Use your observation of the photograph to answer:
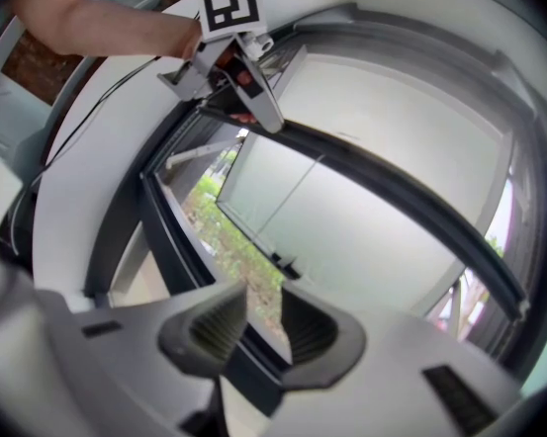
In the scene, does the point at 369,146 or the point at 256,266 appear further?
the point at 256,266

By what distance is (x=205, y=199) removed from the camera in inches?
78.08

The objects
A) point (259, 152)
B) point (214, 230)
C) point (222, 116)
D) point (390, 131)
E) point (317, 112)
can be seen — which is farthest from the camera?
point (214, 230)

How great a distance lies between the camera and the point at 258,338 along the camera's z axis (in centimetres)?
16.3

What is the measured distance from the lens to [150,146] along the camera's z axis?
0.327 m

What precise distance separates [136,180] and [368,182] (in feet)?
1.846

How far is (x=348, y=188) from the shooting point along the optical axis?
1.293ft

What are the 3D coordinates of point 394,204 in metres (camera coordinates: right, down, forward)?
(0.134, -0.014, 0.142)

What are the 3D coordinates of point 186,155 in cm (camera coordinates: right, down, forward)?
(-27.6, -19.9, 40.4)

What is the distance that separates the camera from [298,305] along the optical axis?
0.265 feet

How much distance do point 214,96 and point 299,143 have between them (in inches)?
5.94

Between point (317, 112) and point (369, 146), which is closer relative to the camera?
point (369, 146)

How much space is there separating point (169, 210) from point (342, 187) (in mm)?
445

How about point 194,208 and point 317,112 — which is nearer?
point 317,112

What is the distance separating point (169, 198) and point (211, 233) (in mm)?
1852

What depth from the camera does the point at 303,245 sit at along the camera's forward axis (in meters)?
0.462

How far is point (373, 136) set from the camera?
0.348m

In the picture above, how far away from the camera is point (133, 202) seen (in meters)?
0.370

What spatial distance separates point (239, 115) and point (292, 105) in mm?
387

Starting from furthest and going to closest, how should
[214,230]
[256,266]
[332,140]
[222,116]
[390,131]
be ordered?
[214,230]
[256,266]
[390,131]
[222,116]
[332,140]

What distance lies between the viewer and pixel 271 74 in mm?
419

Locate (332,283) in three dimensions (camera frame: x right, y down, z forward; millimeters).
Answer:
(178, 194, 416)

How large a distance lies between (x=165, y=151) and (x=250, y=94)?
1.125 ft
